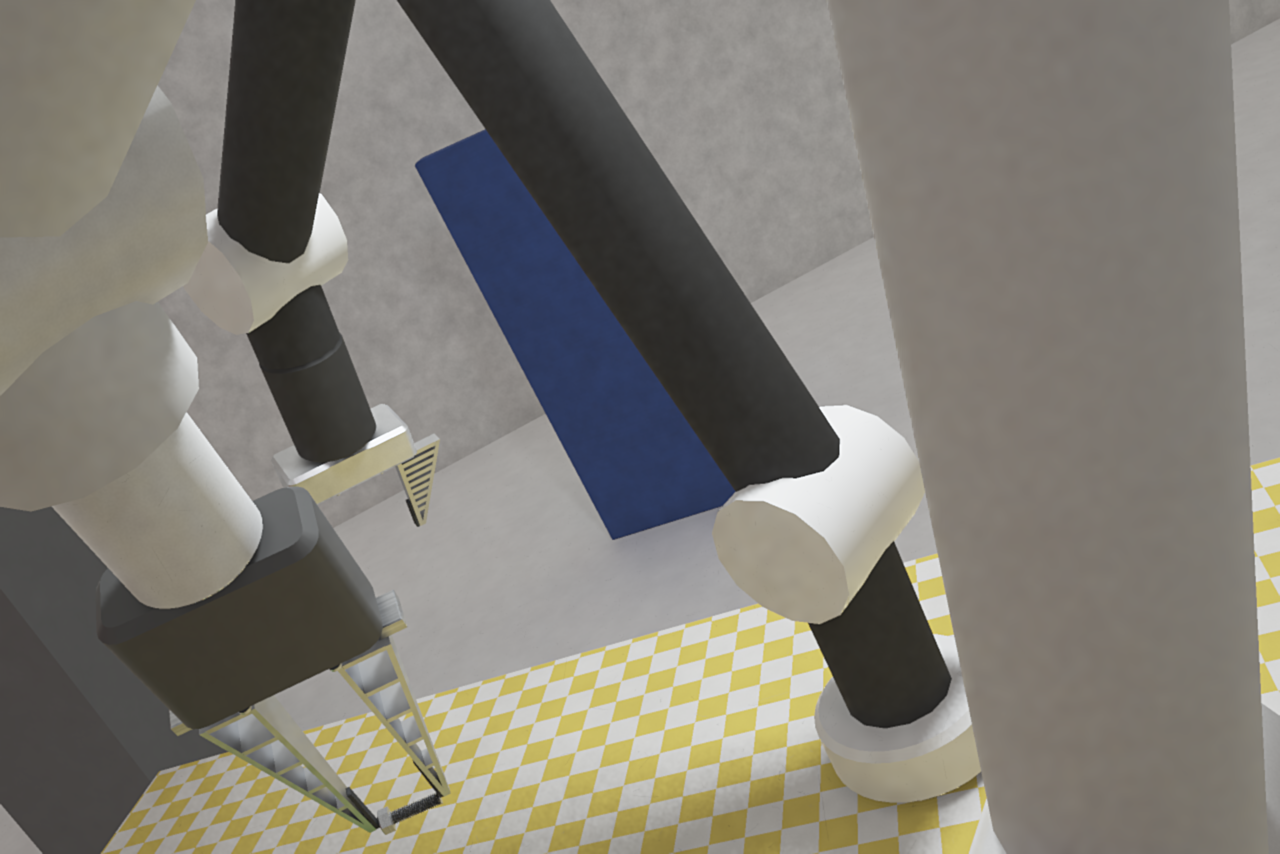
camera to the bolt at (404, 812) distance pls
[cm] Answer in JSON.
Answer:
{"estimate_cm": 50.5}
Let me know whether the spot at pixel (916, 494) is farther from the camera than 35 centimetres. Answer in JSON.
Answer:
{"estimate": true}
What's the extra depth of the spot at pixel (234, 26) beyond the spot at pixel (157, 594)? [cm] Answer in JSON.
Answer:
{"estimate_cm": 24.4}
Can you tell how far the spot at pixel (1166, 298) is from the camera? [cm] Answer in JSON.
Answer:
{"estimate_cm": 21.2}
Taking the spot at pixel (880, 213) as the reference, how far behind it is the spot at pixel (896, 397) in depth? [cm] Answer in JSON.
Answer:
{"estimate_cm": 235.8}
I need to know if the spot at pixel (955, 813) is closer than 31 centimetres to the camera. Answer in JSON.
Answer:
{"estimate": false}
